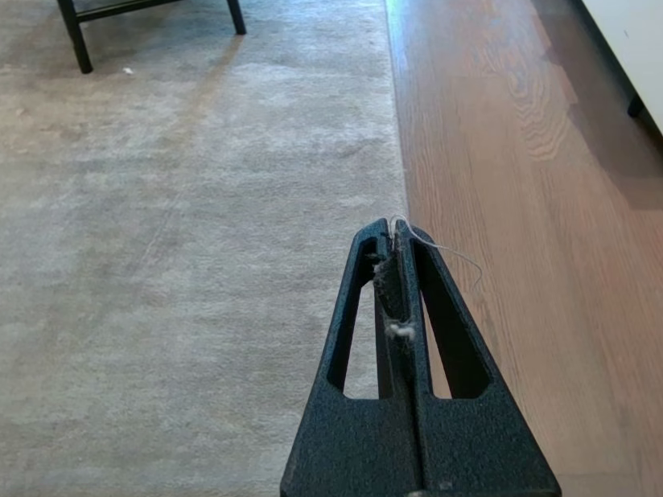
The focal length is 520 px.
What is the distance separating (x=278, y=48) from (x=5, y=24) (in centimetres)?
77.1

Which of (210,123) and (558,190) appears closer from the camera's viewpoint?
(558,190)

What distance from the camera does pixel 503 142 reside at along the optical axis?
3.669 feet

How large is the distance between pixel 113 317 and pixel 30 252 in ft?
0.760

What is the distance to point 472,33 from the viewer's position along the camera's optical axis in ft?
4.571

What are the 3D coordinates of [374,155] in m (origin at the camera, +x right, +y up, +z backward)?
(0.090, 0.192, -1.096)

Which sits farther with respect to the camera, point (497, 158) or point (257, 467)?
point (497, 158)

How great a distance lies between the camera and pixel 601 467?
69.5 cm

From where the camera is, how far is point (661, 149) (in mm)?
1100

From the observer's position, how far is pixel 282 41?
54.13 inches

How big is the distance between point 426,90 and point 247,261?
0.621 meters

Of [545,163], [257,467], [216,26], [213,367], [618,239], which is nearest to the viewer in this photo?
[257,467]

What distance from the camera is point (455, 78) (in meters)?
1.264

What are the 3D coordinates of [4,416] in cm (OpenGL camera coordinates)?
(-47.8, -24.7, -76.9)

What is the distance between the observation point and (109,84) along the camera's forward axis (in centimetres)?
127.3

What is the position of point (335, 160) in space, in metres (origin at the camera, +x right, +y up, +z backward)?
(0.008, 0.180, -1.088)

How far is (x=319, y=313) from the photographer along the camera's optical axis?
85.8cm

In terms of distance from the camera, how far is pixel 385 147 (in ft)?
3.643

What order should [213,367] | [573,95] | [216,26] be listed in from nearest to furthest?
[213,367]
[573,95]
[216,26]

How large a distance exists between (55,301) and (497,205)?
0.810m

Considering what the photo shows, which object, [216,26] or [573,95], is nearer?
[573,95]

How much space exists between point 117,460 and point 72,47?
1113 mm

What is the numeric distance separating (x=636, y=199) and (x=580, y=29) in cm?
63.9
